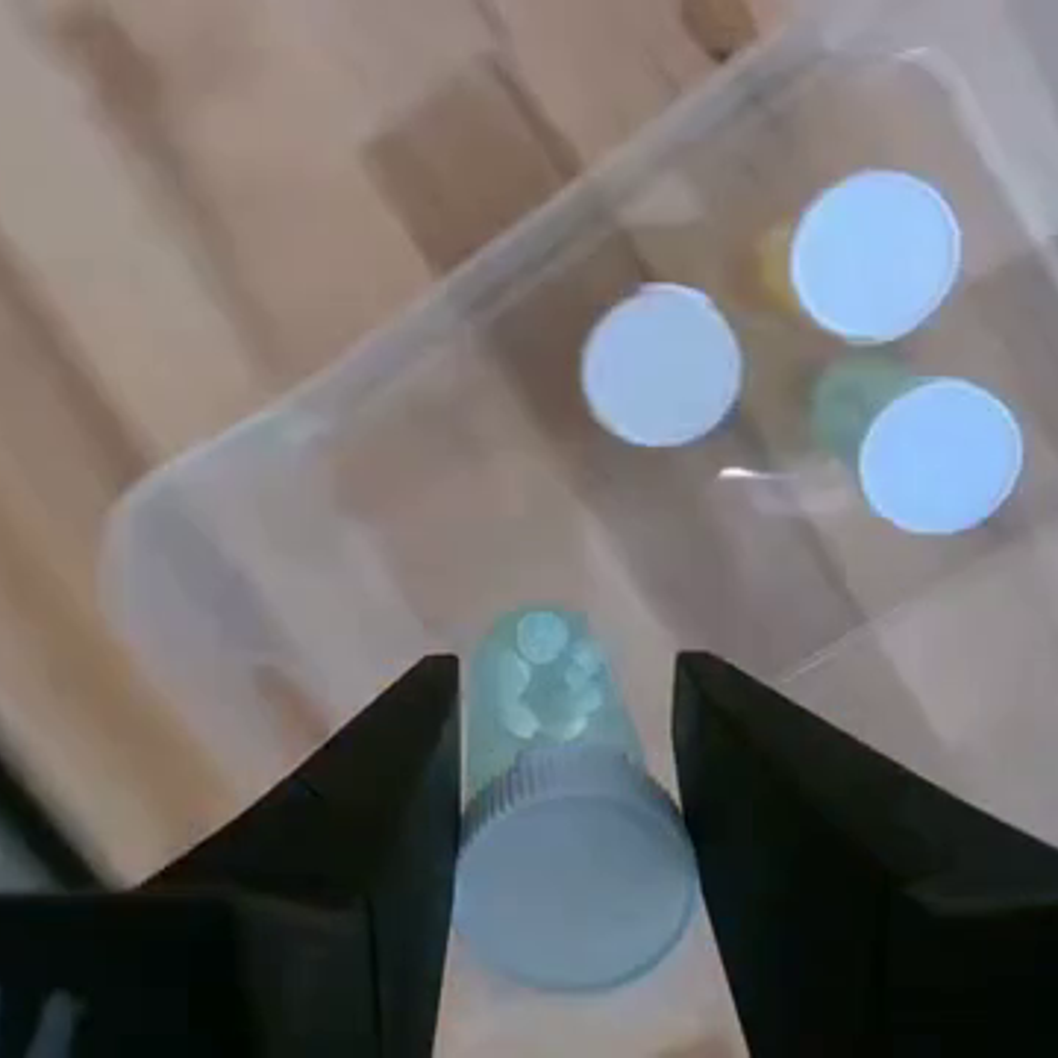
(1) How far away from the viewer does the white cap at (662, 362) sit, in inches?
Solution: 6.4 in
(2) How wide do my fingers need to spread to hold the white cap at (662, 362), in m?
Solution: 0.027 m
